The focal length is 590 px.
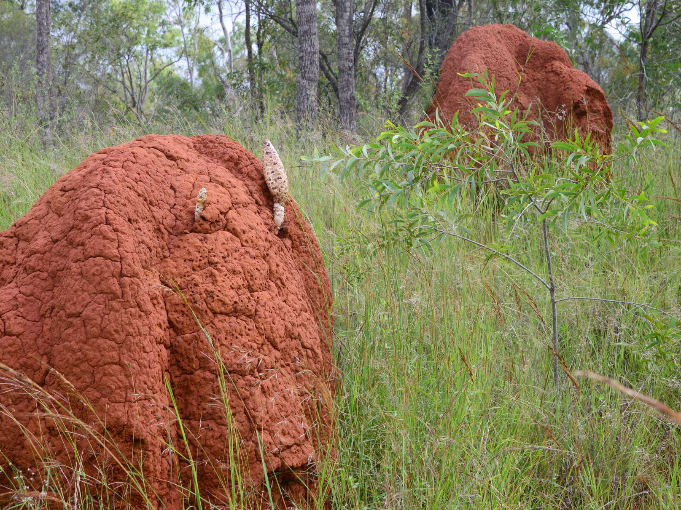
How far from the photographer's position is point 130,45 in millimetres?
21738

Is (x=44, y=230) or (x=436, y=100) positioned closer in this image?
(x=44, y=230)

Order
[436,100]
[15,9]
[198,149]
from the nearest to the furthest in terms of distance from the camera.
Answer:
[198,149]
[436,100]
[15,9]

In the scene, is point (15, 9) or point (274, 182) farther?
point (15, 9)

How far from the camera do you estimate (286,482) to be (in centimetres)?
191

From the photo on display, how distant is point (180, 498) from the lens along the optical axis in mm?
1766

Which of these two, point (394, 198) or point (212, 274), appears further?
point (394, 198)

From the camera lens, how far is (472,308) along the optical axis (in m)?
2.81

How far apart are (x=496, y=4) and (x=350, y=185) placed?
998cm

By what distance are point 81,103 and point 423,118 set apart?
18.2 metres

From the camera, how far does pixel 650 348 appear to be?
2.83 metres

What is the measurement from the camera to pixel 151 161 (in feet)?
6.99

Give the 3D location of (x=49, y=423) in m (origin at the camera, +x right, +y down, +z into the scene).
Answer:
(-0.82, 0.48, 1.62)

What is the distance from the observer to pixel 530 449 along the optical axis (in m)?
2.24

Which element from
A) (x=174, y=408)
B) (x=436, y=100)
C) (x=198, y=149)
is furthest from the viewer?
(x=436, y=100)

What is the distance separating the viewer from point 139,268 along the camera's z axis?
180 cm

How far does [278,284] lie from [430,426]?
0.74 metres

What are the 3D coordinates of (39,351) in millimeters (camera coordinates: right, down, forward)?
(-906, 292, 1719)

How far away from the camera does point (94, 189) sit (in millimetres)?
1876

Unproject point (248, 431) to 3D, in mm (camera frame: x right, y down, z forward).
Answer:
(-286, 549, 1823)

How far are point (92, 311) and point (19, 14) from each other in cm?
2764

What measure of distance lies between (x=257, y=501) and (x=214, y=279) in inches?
28.3

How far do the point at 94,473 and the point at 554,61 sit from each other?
5.27 m
